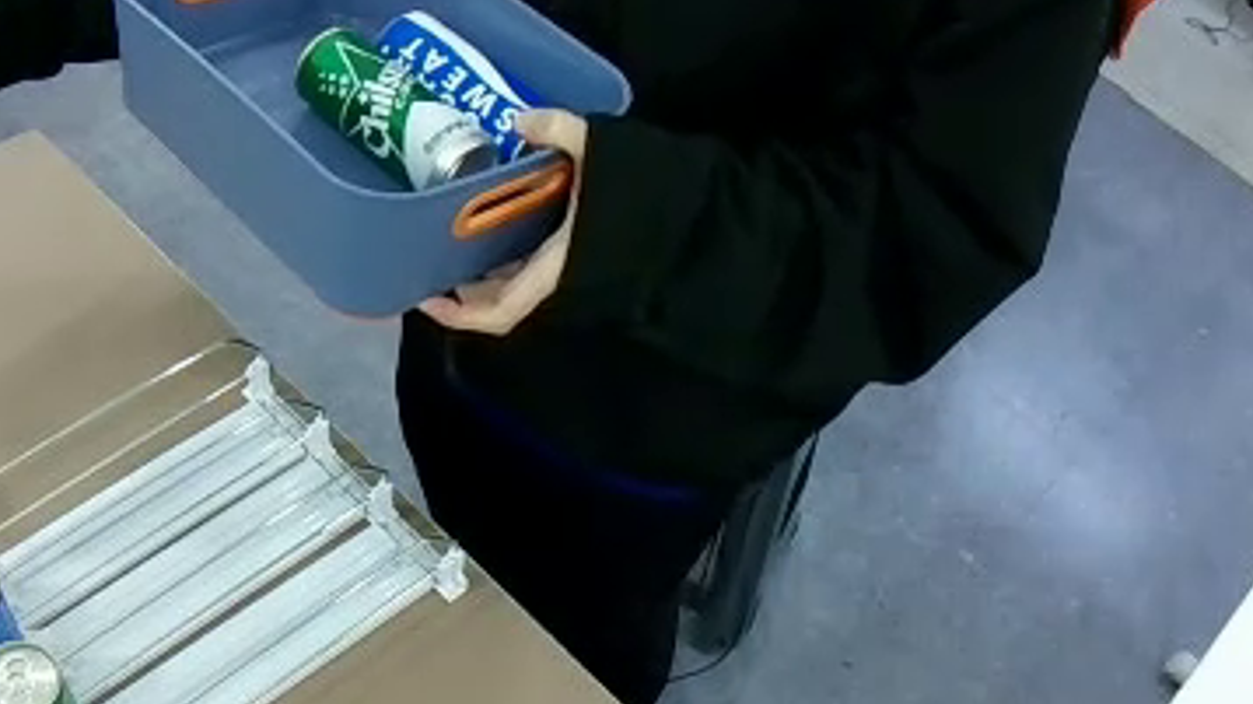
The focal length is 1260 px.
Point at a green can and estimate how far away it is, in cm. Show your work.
Location: (365, 89)
Endpoints: (361, 148), (421, 84)
Size in the image = √((421 − 361)² + (148 − 84)²) = 88 px
Real size ≈ 5.0 cm
Distance from the camera = focal length × real size ÷ size in the image = 1260 × 5.0 ÷ 88 = 71.6 cm
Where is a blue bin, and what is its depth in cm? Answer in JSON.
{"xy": [225, 5], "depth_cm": 72.8}
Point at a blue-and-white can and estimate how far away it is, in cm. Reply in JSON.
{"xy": [456, 71], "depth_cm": 68.2}
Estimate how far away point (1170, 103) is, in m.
2.955
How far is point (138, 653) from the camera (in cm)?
81.3
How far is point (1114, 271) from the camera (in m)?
2.506
